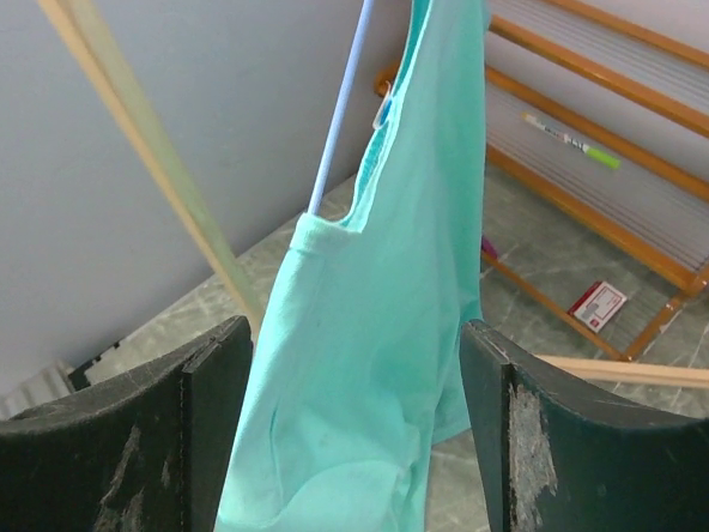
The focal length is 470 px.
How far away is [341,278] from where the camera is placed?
0.762ft

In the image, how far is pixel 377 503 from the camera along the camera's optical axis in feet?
0.949

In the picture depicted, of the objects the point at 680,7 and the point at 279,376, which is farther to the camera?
the point at 680,7

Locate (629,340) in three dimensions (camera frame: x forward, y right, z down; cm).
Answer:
(59.6, 35.9, 9.8)

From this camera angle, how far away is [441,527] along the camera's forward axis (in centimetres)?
50.9

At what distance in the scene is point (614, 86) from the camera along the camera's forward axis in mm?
454

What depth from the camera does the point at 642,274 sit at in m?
0.646

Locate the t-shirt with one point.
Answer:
(389,286)

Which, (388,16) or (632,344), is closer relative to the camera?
(632,344)

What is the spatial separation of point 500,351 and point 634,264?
0.658m

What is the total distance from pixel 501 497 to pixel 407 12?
702 millimetres

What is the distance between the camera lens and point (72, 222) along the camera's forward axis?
1.771 ft

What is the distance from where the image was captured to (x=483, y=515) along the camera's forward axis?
510mm

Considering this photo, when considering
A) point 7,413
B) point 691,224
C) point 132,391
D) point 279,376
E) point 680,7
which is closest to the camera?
point 132,391

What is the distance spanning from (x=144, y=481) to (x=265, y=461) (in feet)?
0.400

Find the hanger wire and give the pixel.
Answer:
(340, 106)

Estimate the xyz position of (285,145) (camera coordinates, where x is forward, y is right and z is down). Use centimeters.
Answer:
(68.9, -10.0, -17.5)

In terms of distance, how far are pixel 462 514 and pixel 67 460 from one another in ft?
1.771

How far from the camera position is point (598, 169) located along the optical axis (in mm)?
612
